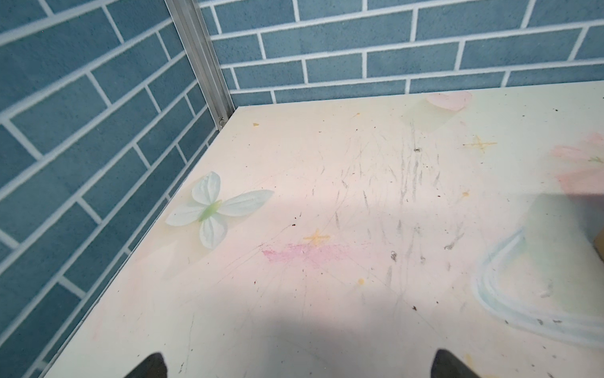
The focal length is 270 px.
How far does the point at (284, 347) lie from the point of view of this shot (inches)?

roughly 7.0 inches

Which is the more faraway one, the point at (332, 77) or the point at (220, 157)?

the point at (332, 77)

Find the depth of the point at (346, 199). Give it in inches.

roughly 10.5 inches

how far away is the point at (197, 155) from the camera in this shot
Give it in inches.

roughly 18.2 inches

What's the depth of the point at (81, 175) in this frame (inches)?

roughly 10.9 inches

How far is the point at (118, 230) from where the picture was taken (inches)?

roughly 12.5 inches

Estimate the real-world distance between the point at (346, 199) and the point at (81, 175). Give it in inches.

roughly 10.9 inches

